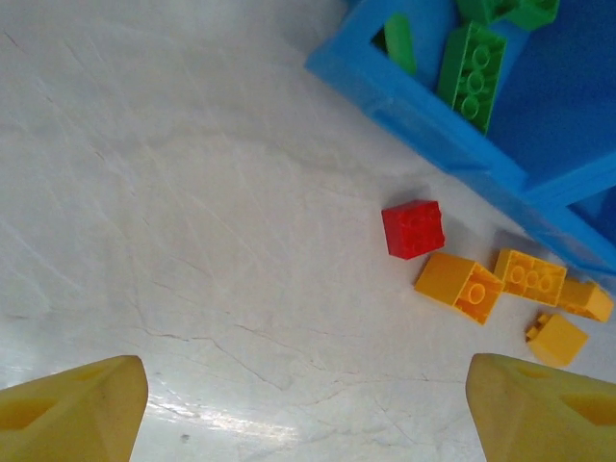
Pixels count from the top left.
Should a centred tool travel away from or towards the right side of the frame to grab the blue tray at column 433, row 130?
towards
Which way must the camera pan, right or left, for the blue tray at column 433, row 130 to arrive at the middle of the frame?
right
